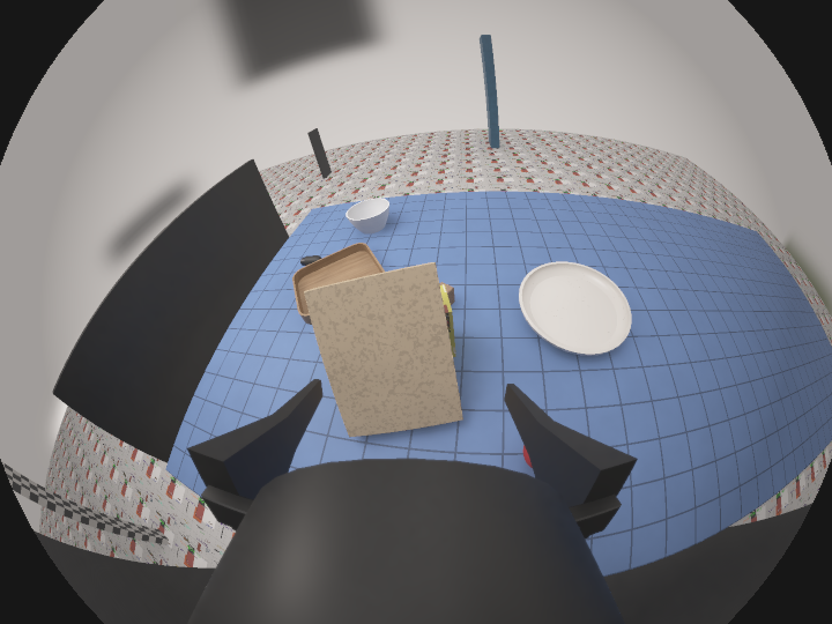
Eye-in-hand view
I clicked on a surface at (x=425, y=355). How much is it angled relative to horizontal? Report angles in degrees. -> Approx. 53 deg.
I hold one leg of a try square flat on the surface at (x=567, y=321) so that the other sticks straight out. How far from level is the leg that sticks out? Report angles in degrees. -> Approx. 90 deg.
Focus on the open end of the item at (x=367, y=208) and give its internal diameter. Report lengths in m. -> Approx. 0.086 m.
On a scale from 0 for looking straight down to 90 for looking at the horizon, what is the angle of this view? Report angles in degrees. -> Approx. 42 deg.
